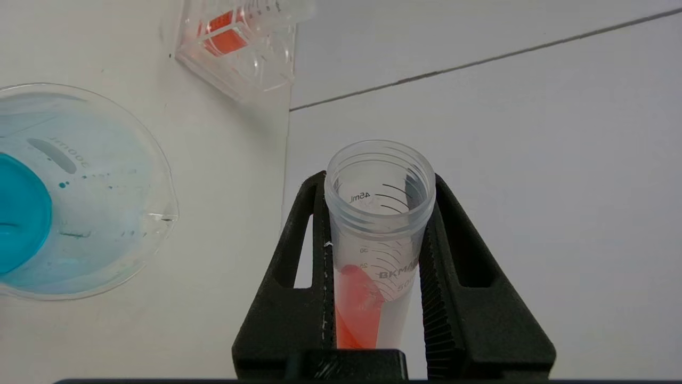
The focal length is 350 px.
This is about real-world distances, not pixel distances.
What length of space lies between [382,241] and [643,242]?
0.280 metres

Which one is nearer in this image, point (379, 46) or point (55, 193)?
point (55, 193)

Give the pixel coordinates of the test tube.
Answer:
[381,213]

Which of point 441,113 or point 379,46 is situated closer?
point 441,113

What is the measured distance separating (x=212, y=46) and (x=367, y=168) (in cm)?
24.6

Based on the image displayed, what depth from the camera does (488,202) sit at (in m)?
0.324

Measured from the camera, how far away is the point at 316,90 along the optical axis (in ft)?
1.487

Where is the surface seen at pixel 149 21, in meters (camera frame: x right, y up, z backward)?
(-0.159, 0.143, -0.282)

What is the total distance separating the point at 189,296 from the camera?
287mm

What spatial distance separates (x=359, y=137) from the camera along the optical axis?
0.404m

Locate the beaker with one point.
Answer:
(80, 187)

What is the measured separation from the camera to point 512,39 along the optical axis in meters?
0.358

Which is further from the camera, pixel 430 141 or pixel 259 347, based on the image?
pixel 430 141

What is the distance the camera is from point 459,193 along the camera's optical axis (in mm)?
338

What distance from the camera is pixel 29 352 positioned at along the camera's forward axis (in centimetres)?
18.9

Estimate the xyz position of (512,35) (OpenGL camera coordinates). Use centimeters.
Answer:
(17.6, 16.8, -35.9)

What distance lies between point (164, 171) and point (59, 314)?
115 millimetres

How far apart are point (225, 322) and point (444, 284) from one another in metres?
0.288

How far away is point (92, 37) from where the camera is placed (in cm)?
23.9
